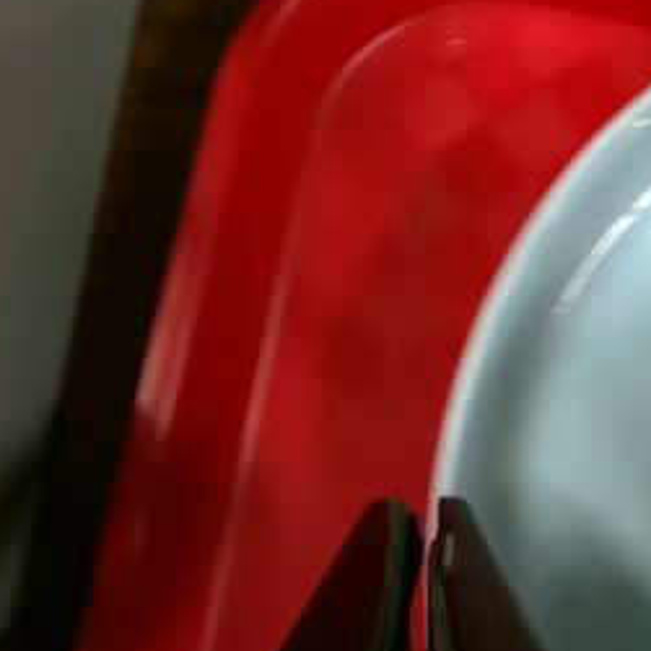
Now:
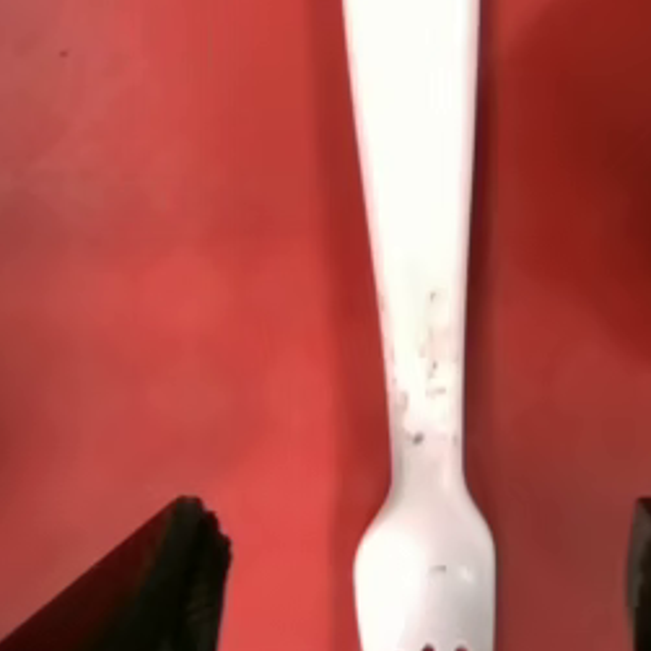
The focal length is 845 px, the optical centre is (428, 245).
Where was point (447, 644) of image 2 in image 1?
out of view
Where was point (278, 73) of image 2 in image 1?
out of view
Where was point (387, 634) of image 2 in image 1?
out of view
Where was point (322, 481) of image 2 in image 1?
out of view
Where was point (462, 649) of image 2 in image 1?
out of view
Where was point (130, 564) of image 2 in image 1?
on the gripper
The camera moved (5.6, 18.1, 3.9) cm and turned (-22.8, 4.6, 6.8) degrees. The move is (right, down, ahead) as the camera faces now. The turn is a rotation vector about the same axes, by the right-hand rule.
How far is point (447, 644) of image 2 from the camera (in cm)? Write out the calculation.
Match in image 1: out of view, so can't triangulate
Depth by eye ≈ 15.4 cm
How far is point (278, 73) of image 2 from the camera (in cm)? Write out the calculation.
Match in image 1: out of view, so can't triangulate
Depth by eye ≈ 13.7 cm
